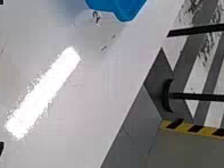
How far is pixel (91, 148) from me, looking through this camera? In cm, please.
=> 42.2 cm.
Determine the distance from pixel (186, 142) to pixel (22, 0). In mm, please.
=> 1907 mm.
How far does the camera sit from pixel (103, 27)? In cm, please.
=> 43.6 cm.
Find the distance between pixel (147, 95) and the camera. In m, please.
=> 2.054 m.
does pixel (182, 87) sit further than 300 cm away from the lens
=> No.
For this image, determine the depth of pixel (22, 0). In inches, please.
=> 12.2 in.
